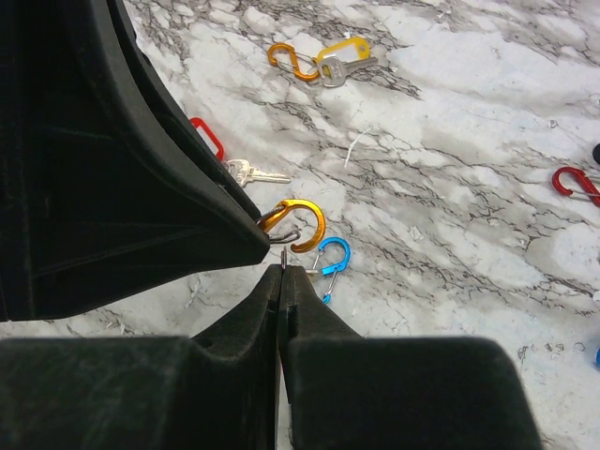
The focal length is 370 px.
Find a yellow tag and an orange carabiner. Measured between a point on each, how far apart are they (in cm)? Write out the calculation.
Yellow tag: at (352, 49), depth ≈ 31.2 cm
Orange carabiner: at (307, 77), depth ≈ 30.8 cm
Difference across the image ≈ 4.7 cm
Depth difference = 31.2 - 30.8 = 0.4 cm
Distance = √(difference across the image² + depth difference²) = √(4.7² + 0.4²) = 4.7 cm
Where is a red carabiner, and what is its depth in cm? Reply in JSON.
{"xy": [582, 178], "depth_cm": 26.1}
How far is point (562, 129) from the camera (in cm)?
28.2
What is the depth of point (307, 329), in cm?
8.2
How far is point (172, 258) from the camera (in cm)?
12.4
